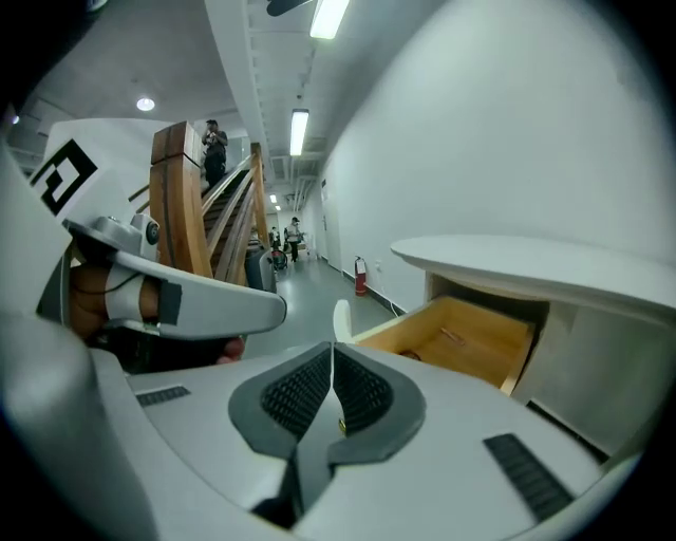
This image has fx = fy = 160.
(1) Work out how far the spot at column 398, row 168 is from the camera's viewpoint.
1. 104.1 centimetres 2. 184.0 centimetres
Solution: 1
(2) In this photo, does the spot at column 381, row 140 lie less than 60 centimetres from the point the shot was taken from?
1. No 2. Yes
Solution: 1
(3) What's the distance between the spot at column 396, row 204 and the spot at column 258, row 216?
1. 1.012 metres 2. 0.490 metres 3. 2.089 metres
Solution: 3
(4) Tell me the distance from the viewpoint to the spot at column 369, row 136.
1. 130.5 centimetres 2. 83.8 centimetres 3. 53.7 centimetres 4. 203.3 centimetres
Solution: 1
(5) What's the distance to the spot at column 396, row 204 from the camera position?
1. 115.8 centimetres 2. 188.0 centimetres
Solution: 1
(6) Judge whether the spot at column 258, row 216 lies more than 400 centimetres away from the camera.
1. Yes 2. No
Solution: 2
